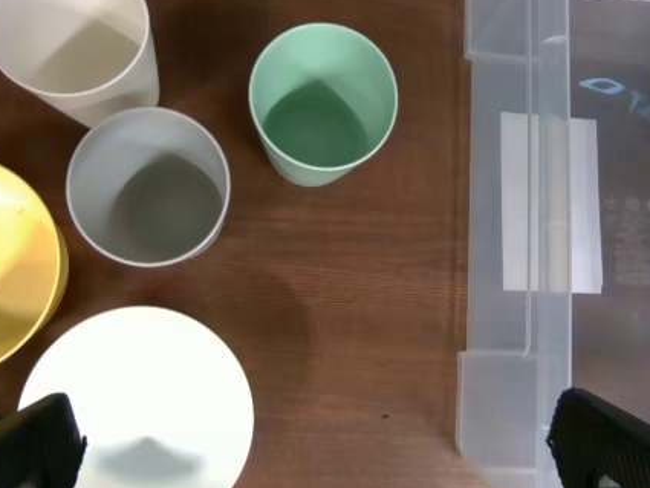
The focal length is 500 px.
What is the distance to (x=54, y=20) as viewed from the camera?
276 millimetres

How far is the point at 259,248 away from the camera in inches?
12.64

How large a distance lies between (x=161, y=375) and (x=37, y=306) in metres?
0.086

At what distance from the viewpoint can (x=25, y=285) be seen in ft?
0.982

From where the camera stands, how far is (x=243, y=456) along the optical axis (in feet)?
0.872

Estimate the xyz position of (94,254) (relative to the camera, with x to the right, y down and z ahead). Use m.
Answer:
(-0.145, 0.007, 0.309)

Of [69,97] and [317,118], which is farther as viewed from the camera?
[317,118]

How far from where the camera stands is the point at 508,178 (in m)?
0.345

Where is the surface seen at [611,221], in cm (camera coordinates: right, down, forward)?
(20.2, -1.6, 35.1)

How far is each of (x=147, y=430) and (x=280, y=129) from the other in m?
0.206

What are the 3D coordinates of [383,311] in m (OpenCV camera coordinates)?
(0.038, 0.044, 0.325)

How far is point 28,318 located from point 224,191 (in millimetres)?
153

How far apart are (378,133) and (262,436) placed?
19.5 cm

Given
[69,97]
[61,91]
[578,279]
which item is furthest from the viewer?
[578,279]

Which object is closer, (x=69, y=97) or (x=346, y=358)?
(x=69, y=97)

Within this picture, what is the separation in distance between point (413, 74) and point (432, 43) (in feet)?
0.091

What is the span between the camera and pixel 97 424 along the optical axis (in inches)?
11.47

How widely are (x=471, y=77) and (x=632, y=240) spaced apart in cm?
16.2

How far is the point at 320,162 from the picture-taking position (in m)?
0.330

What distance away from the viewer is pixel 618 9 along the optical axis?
1.226 ft

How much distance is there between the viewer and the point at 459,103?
35.0 cm

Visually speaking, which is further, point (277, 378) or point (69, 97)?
point (277, 378)

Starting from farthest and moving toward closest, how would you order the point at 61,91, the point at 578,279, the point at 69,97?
the point at 578,279 → the point at 61,91 → the point at 69,97
